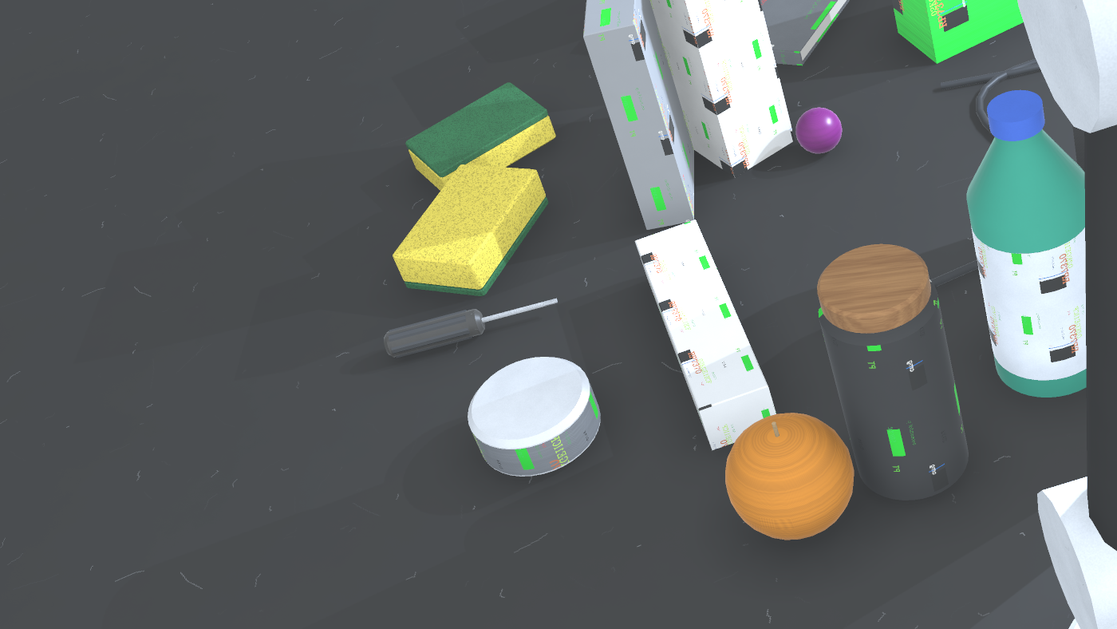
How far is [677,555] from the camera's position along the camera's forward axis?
1.037m

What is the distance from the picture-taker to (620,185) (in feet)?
4.395

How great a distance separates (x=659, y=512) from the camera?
3.501 ft

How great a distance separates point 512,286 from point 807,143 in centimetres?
24.6

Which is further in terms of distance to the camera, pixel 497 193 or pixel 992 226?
pixel 497 193

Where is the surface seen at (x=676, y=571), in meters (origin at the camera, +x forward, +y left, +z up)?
(1.027, -0.071, -0.155)

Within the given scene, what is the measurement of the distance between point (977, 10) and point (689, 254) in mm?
333

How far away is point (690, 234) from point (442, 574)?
0.997 feet

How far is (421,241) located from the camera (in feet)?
4.266

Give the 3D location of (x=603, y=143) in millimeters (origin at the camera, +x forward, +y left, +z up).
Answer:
(1390, -37, 140)

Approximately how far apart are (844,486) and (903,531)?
0.048 m

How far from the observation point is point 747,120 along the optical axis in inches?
50.51

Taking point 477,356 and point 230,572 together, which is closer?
point 230,572

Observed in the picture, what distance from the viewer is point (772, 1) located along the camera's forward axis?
145.1 centimetres

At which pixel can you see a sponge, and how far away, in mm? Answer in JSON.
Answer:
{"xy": [471, 229], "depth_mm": 1293}

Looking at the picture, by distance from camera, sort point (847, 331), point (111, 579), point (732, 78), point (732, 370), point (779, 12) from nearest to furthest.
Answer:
point (847, 331) → point (732, 370) → point (111, 579) → point (732, 78) → point (779, 12)

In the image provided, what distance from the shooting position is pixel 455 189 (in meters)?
1.340

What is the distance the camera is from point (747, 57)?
1.255m

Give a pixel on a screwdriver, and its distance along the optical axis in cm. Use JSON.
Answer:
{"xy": [444, 330], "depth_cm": 124.0}
